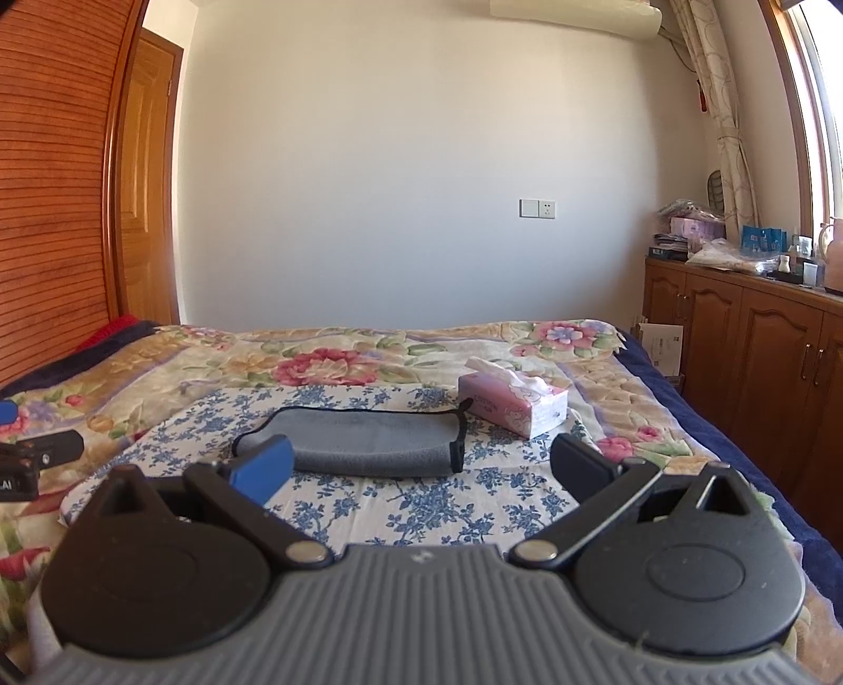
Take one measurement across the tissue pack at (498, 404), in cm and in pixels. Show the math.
Actual span ≈ 17.2 cm
Opposite edges: (459, 396), (565, 418)
Span in the image = √((565 − 459)² + (418 − 396)²) = 108 px
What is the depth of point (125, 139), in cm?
128.7
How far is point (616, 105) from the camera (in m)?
1.511
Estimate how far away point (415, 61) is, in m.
1.531
